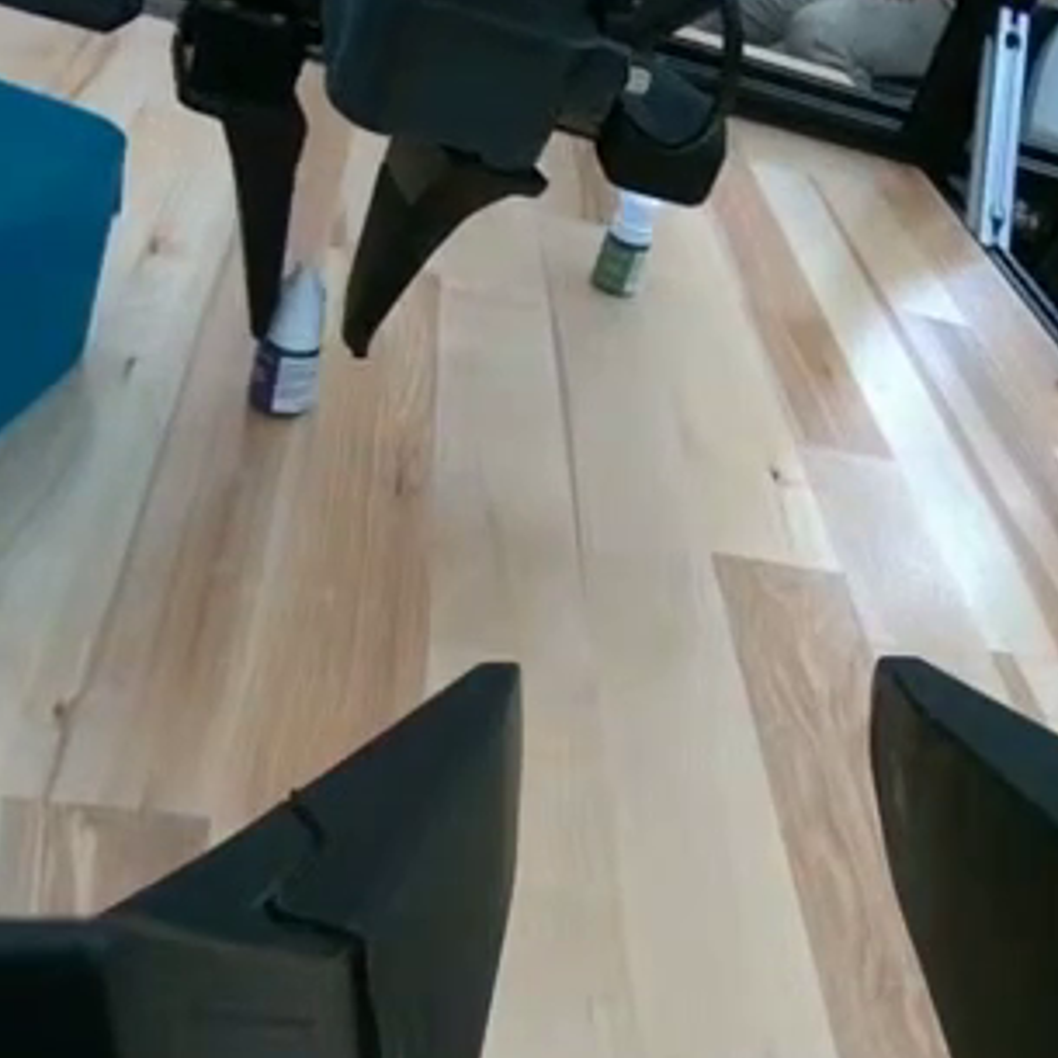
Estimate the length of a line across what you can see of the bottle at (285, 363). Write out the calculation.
True span ≈ 4.5 cm
Endpoints: (280, 416), (296, 267)
Span in pixels = √((296 − 280)² + (416 − 267)²) = 150 px
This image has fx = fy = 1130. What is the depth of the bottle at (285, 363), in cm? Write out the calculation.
Distance from the camera = focal length × true span ÷ span in pixels = 1130 × 4.5 ÷ 150 = 33.9 cm
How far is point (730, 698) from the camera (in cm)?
30.6
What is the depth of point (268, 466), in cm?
32.3
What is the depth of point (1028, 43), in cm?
69.8
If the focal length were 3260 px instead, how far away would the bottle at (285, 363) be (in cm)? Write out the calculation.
Distance from the camera = focal length × true span ÷ span in pixels = 3260 × 4.5 ÷ 150 = 97.8 cm
